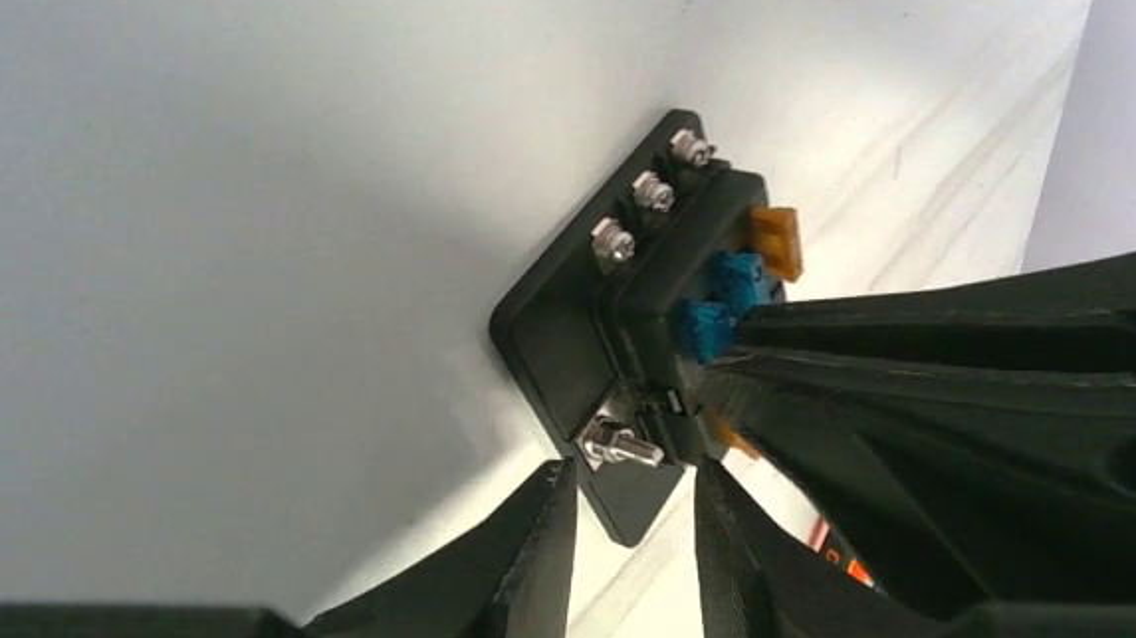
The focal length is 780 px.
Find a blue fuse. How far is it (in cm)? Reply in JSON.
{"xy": [706, 319], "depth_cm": 14.3}
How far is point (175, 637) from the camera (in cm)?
3.3
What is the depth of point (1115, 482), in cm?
9.3
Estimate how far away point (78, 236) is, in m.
0.09
